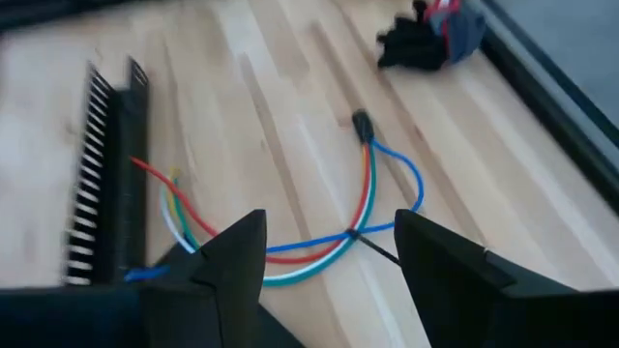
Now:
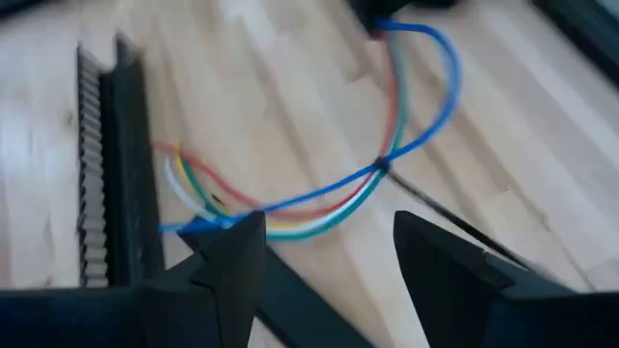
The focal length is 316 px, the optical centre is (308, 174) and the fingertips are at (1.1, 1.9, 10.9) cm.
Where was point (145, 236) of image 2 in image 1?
[131, 258]
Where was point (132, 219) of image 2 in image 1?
[121, 237]
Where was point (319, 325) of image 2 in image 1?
out of view
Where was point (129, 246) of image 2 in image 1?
[116, 261]
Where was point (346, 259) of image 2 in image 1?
[324, 302]
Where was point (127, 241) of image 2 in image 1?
[114, 256]
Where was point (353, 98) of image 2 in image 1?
[340, 147]
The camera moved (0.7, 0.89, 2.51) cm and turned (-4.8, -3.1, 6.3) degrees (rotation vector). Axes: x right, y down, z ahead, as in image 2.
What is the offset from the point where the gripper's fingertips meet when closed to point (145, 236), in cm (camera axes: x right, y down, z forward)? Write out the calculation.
Same point in image 1: (131, 258)
Lens distortion: small
Corrected for the turn = (131, 258) rotated by (4.8, 3.1, -6.3) degrees = (164, 245)
Disparity in x = 164 − 145 = 19 px
Pixels from centre = 164 − 308 = -144 px
Depth = (focal length × move right − pixels from centre × move ahead) ÷ disparity = (316 × 0.7 − (-144) × 2.51) ÷ 19 = (221.2 − (-361.44)) ÷ 19 = 582.64 ÷ 19 = 30.7 cm
Right of the camera ≈ -16.0 cm
Down from the camera ≈ 6.1 cm
Offset = (right, down, depth) − fingertips = (-16.0, 6.1, 30.7) − (1.1, 1.9, 10.9) = (-17.1, 4.2, 19.8) cm
Is that point where the fingertips would close? no
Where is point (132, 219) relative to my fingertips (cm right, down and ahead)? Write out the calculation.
Same point in image 1: (121, 237)
Lens distortion: small
Corrected for the turn = (121, 237) rotated by (4.8, 3.1, -6.3) degrees = (152, 227)
Disparity in x = 152 − 132 = 20 px
Pixels from centre = 152 − 308 = -156 px
Depth = (focal length × move right − pixels from centre × move ahead) ÷ disparity = (316 × 0.7 − (-156) × 2.51) ÷ 20 = (221.2 − (-391.56)) ÷ 20 = 612.76 ÷ 20 = 30.6 cm
Right of the camera ≈ -17.1 cm
Down from the camera ≈ 4.5 cm
Offset = (right, down, depth) − fingertips = (-17.1, 4.5, 30.6) − (1.1, 1.9, 10.9) = (-18.2, 2.6, 19.7) cm
Is that point where the fingertips would close? no
